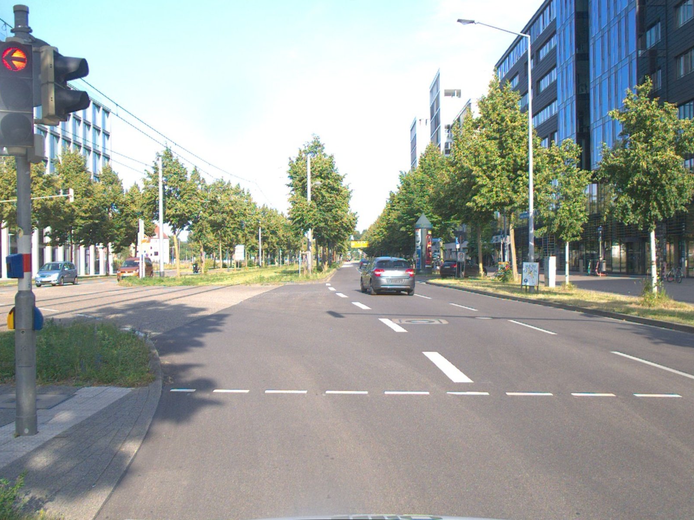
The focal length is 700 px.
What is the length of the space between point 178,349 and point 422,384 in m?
4.69

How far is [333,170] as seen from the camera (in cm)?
5801

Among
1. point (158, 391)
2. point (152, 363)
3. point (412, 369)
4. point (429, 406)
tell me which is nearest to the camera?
point (429, 406)

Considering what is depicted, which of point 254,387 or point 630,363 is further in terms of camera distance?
point 630,363

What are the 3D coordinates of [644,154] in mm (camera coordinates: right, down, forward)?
(8159, -2762, 19137)

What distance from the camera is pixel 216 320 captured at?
16736mm

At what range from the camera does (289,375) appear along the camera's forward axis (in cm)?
914

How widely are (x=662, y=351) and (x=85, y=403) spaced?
9.17 meters

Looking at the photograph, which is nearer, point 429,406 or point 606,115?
point 429,406

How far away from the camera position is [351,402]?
7509 millimetres

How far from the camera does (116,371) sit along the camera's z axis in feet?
28.3

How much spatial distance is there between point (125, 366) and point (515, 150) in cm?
3137

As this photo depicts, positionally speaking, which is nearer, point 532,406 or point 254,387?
point 532,406

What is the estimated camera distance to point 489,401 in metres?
7.49

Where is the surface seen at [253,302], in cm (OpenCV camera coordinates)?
(-308, 134, 2302)

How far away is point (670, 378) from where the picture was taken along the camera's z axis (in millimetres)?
9036

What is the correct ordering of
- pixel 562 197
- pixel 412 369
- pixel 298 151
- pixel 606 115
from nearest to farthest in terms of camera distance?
pixel 412 369
pixel 606 115
pixel 562 197
pixel 298 151

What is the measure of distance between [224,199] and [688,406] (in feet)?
235

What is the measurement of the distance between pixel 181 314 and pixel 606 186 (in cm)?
1295

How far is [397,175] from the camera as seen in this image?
67574mm

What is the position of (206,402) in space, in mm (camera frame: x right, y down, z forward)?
(-1478, 1431, 7383)

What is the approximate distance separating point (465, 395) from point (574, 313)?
41.7ft

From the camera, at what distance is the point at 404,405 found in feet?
23.9
